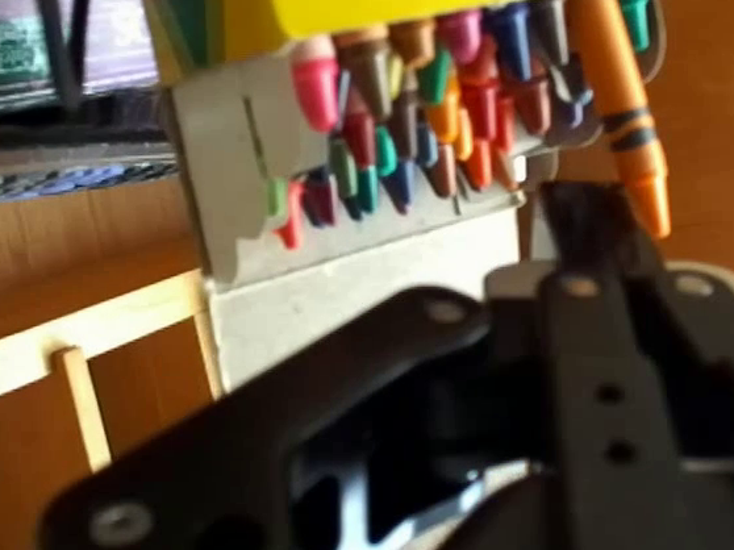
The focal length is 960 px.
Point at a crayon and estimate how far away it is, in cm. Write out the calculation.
Location: (315, 66)
Opposite edges: (312, 37), (320, 130)
Span in pixels = √((320 − 312)² + (130 − 37)²) = 93 px
Real span ≈ 1.3 cm
Depth = focal length × real span ÷ span in pixels = 960 × 1.3 ÷ 93 = 13.4 cm
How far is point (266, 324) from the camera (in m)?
0.188
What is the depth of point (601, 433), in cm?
9.1
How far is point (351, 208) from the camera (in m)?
0.177
